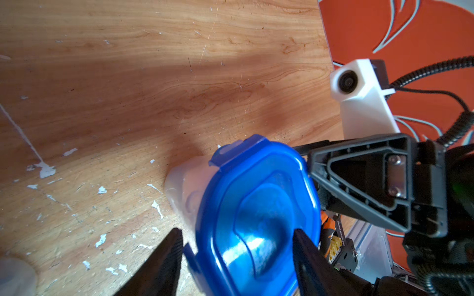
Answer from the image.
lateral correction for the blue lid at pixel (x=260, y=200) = right 1.2 cm
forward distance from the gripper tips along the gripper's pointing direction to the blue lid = 1.0 cm
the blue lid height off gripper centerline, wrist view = up 1.6 cm
